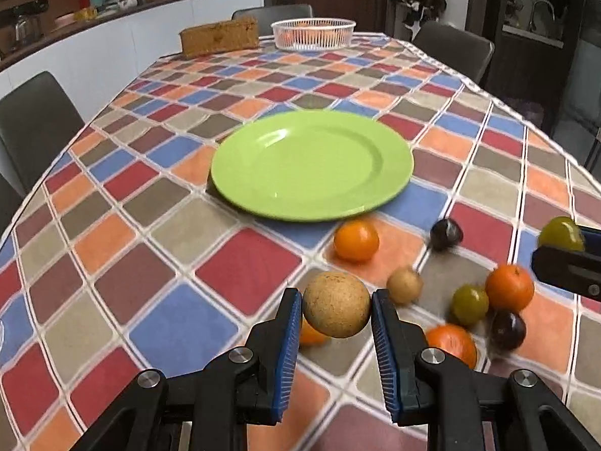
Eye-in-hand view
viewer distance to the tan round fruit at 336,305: 11 cm
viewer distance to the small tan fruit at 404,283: 21 cm
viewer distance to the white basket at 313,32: 77 cm
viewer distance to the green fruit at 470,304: 19 cm
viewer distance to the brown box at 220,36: 81 cm
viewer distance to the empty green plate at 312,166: 34 cm
